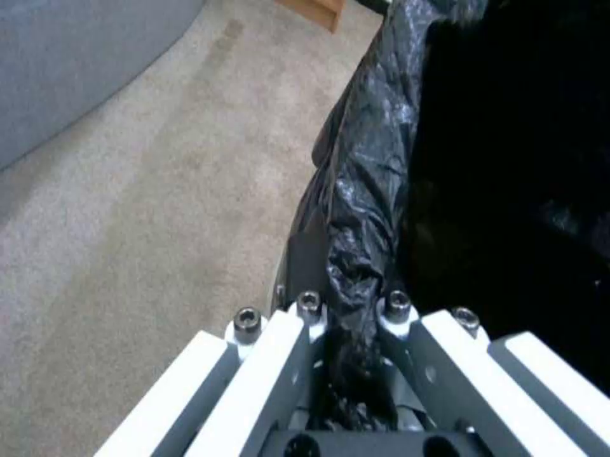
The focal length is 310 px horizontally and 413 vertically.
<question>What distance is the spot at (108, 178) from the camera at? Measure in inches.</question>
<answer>21.0 inches.</answer>
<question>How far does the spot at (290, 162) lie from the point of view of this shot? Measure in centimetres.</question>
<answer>71.5 centimetres.</answer>
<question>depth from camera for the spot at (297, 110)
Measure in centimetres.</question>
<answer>82.1 centimetres.</answer>
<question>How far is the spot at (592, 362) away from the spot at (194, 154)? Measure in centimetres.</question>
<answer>62.0 centimetres.</answer>
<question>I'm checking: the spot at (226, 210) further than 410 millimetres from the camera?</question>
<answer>Yes.</answer>
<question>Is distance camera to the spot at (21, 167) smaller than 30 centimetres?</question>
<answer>No.</answer>
